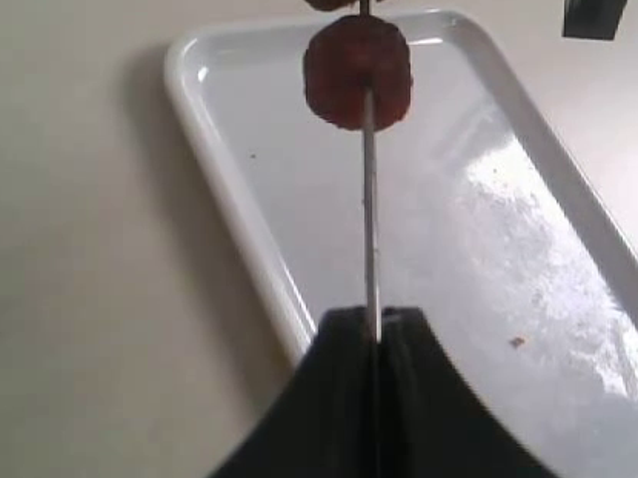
The spot at pixel [25, 295] sits 0.247 metres from the camera.
The spot at pixel [629, 200] sits 0.396 metres from the camera.
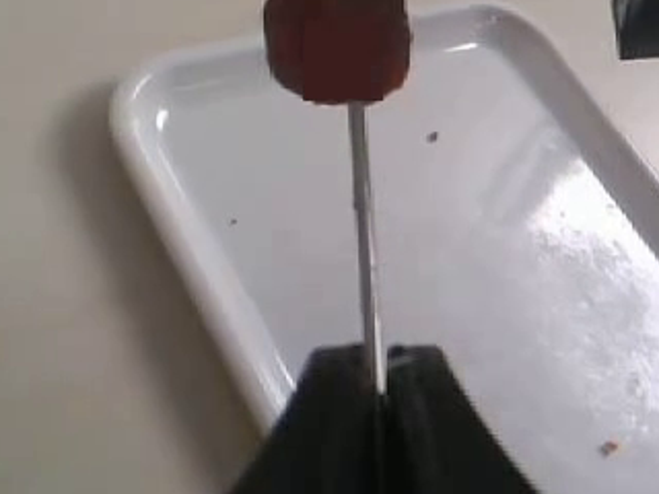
The spot at pixel [320, 258] sits 0.314 metres from the camera.
The spot at pixel [122, 83] sits 0.314 metres from the camera.
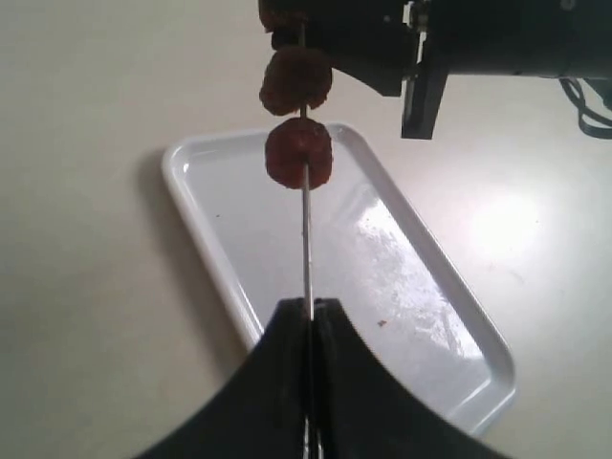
The spot at pixel [59, 432] sits 0.212 metres from the camera.
The spot at pixel [569, 400] sits 0.367 metres from the camera.
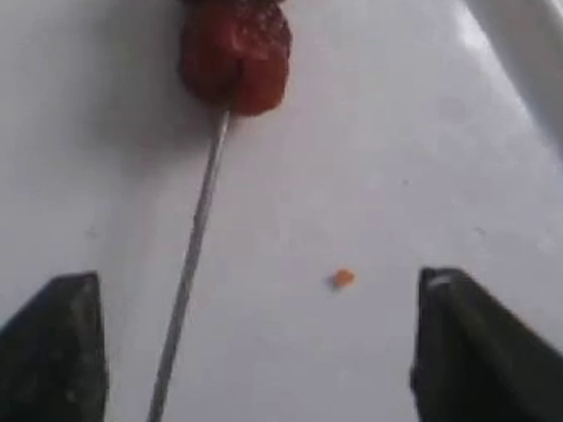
The spot at pixel [234, 369] sits 0.179 metres from the camera.
The spot at pixel [335, 263] sits 0.191 metres from the camera.
